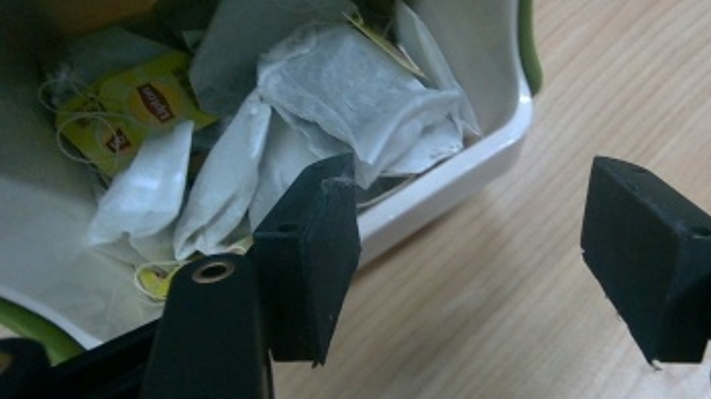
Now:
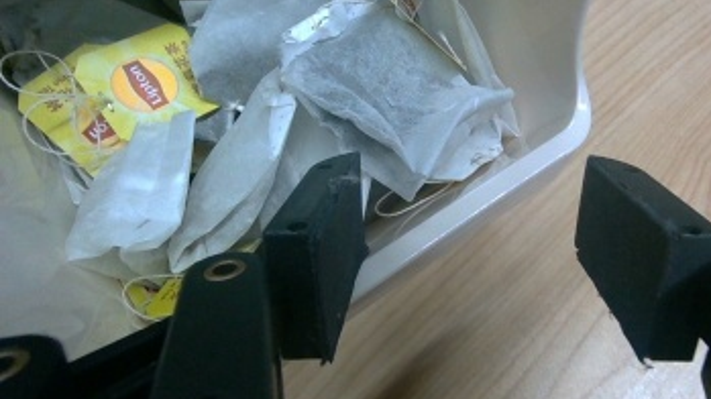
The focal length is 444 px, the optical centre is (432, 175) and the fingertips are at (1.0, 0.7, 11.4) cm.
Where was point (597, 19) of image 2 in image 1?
[623, 57]
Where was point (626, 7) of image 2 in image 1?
[652, 42]
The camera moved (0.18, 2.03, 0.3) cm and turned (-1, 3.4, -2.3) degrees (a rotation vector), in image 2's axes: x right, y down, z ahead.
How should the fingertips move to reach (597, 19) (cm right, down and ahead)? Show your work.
Same point in image 1: (623, 57)
Lens distortion: small
With the camera's turn undone = (623, 57) rotated by (1, -3.4, 2.3) degrees = (598, 59)
Disparity in y = 59 − 19 = 40 px
Pixels from centre = 59 − 175 = -116 px
Depth = (focal length × move down − pixels from centre × move ahead) ÷ disparity = (444 × 2.03 − (-116) × 0.3) ÷ 40 = (901.32 − (-34.8)) ÷ 40 = 936.12 ÷ 40 = 23.4 cm
Right of the camera = (x − centre x) × depth ÷ focal length = (597 − 432) × 23.4 ÷ 444 = 8.7 cm
Down from the camera = (y − centre y) × depth ÷ focal length = (19 − 175) × 23.4 ÷ 444 = -8.2 cm
From the fingertips = (right, down, depth) − fingertips = (8.7, -8.2, 23.4) − (1.0, 0.7, 11.4) = (7.7, -8.9, 12.0) cm
Would closing now pinch that exact spot? no
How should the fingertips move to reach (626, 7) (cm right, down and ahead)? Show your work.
Same point in image 1: (652, 42)
Lens distortion: small
With the camera's turn undone = (652, 42) rotated by (1, -3.4, 2.3) degrees = (626, 46)
Disparity in y = 46 − 7 = 39 px
Pixels from centre = 46 − 175 = -129 px
Depth = (focal length × move down − pixels from centre × move ahead) ÷ disparity = (444 × 2.03 − (-129) × 0.3) ÷ 39 = (901.32 − (-38.7)) ÷ 39 = 940.02 ÷ 39 = 24.1 cm
Right of the camera = (x − centre x) × depth ÷ focal length = (626 − 432) × 24.1 ÷ 444 = 10.5 cm
Down from the camera = (y − centre y) × depth ÷ focal length = (7 − 175) × 24.1 ÷ 444 = -9.1 cm
From the fingertips = (right, down, depth) − fingertips = (10.5, -9.1, 24.1) − (1.0, 0.7, 11.4) = (9.5, -9.8, 12.7) cm
Would closing now pinch that exact spot? no
